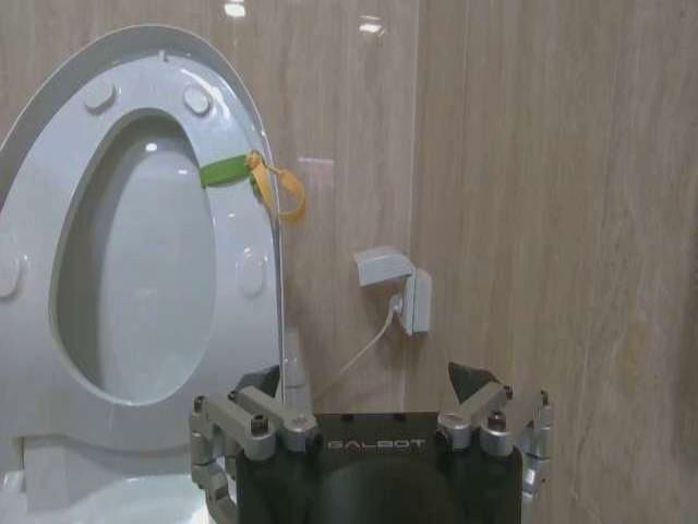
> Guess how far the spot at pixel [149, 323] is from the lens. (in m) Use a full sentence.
The spot at pixel [149, 323] is at a depth of 0.507 m.
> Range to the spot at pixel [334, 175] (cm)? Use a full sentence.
The z-distance from the camera to the spot at pixel [334, 175] is 81.8 cm.
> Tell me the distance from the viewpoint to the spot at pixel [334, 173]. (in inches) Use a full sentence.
Looking through the camera, the spot at pixel [334, 173] is about 32.2 in away.
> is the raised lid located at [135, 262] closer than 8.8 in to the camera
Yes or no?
No.
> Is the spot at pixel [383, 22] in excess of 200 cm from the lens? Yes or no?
No.
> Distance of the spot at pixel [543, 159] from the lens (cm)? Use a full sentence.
The camera sees the spot at pixel [543, 159] at a depth of 41.2 cm.
